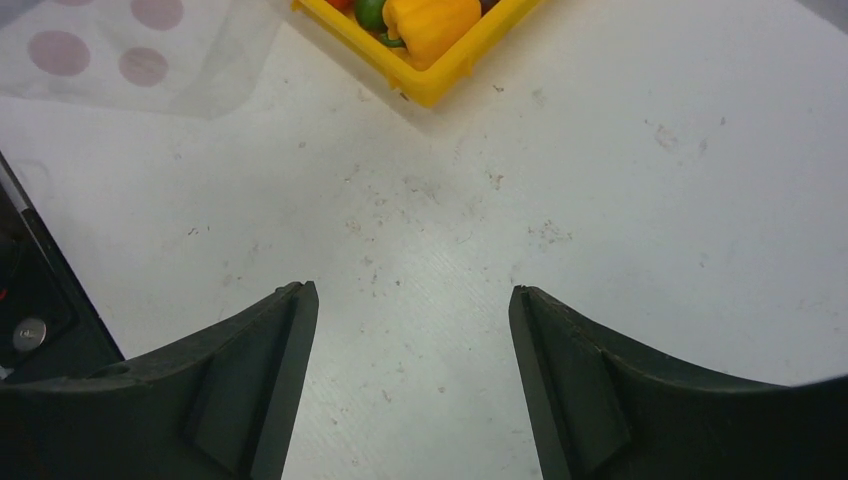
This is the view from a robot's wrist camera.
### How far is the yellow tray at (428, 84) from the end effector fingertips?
approx. 25.8 cm

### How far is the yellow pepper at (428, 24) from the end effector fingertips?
approx. 29.8 cm

